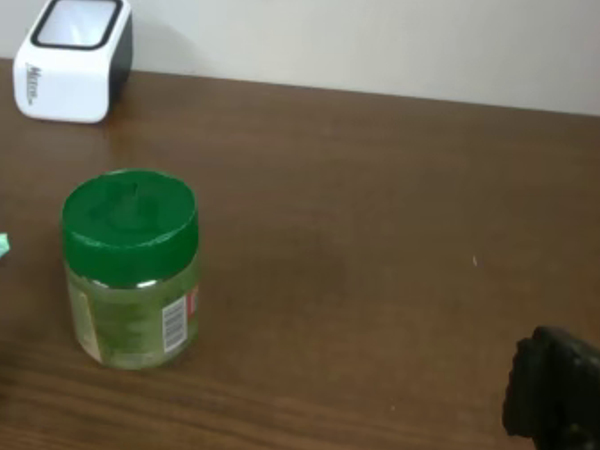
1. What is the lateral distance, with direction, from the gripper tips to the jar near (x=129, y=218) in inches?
Left 1.8 inches
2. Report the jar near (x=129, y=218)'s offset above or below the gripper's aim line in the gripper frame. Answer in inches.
Down 3.0 inches
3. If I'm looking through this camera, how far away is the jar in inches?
~10.8 inches
